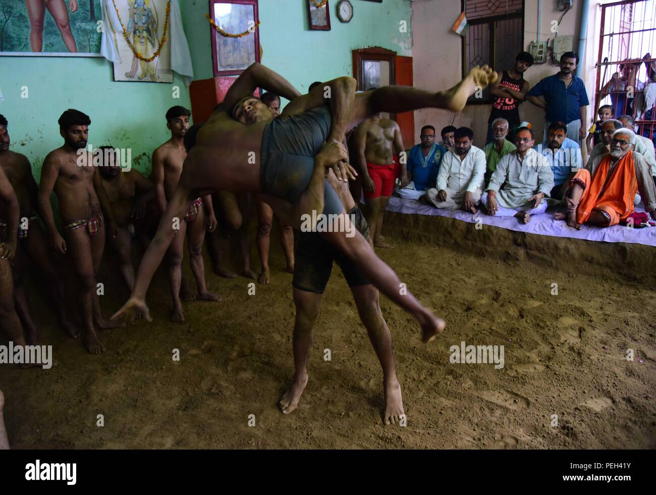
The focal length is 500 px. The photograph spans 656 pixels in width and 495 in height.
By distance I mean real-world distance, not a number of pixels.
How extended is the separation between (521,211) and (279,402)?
3561mm

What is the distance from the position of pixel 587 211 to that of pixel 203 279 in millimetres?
3794

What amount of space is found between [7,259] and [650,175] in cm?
544

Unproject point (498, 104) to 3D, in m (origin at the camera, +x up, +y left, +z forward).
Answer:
(1.99, -2.38, 6.94)

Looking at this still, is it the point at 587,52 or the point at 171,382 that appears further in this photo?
the point at 587,52

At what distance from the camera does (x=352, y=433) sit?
2.68 metres

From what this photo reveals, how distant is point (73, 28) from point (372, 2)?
4.47 metres

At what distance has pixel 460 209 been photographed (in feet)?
19.1

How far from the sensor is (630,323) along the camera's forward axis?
12.5 ft

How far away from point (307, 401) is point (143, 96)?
391 cm

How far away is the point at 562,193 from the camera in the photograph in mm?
5504

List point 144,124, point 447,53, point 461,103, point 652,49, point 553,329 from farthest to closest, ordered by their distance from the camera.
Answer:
point 447,53 > point 652,49 > point 144,124 > point 553,329 > point 461,103

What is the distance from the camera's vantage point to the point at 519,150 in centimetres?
547

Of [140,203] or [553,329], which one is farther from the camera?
[140,203]

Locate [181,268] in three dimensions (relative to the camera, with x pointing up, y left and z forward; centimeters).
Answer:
(-19, 132, 448)

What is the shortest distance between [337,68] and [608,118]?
11.7ft

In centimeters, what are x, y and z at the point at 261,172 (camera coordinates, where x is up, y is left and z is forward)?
(35, 31, 230)

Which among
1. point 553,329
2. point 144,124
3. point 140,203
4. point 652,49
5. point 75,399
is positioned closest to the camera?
point 75,399

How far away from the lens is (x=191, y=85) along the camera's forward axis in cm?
573

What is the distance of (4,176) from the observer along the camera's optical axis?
312 centimetres

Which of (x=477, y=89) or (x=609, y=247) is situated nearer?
(x=477, y=89)

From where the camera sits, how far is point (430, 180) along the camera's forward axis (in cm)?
651

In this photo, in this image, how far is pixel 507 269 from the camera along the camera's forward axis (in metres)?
5.11
